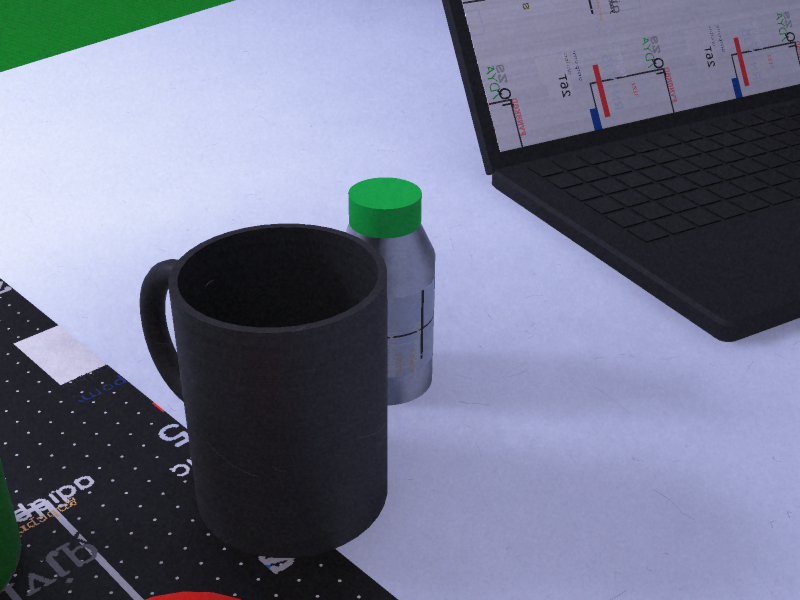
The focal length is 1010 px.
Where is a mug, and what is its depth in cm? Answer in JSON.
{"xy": [279, 387], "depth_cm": 32.5}
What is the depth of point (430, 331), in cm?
43.9
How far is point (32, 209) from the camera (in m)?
0.60
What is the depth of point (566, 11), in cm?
65.7
